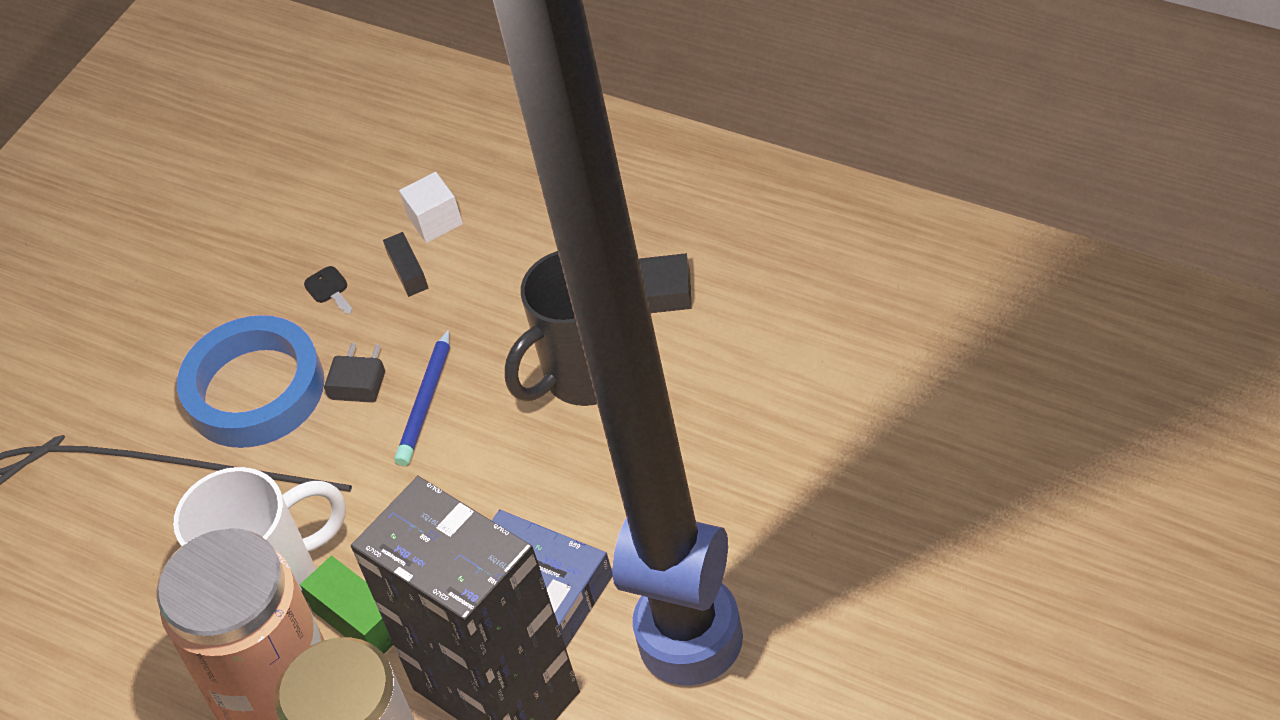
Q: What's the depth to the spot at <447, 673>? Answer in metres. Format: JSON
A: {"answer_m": 1.44}
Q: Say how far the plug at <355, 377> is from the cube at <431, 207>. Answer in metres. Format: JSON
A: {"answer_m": 0.16}
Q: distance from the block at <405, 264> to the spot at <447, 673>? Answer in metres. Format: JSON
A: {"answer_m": 0.40}
